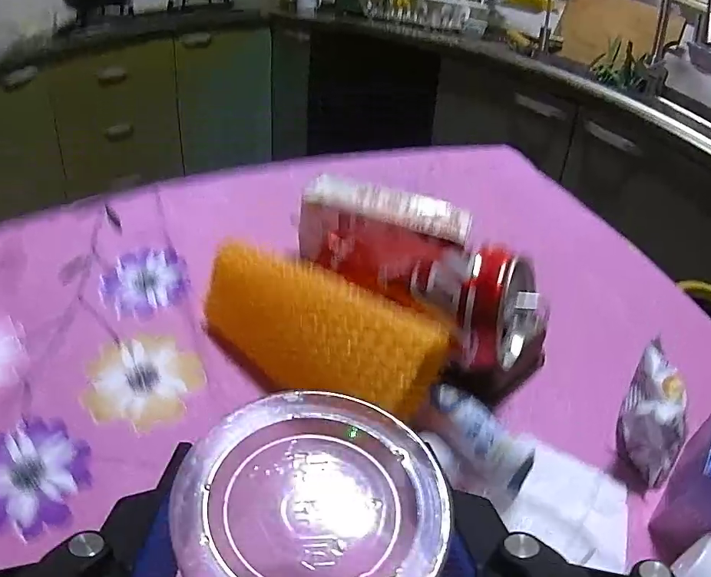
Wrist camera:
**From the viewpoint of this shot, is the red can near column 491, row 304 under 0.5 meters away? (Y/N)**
Y

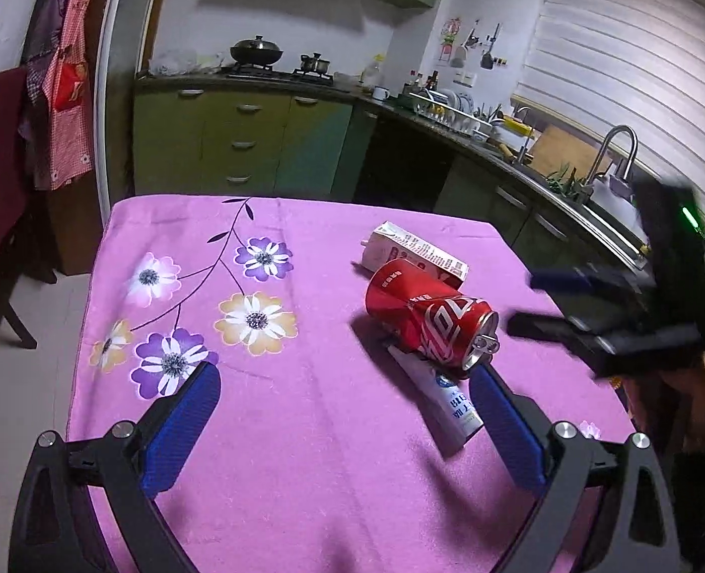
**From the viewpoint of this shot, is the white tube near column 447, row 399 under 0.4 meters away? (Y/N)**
Y

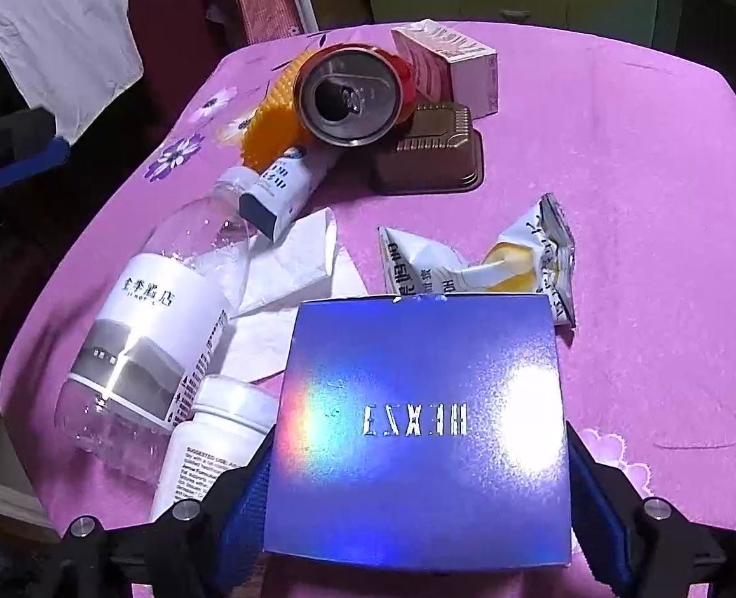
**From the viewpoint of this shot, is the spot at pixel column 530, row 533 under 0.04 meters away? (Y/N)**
N

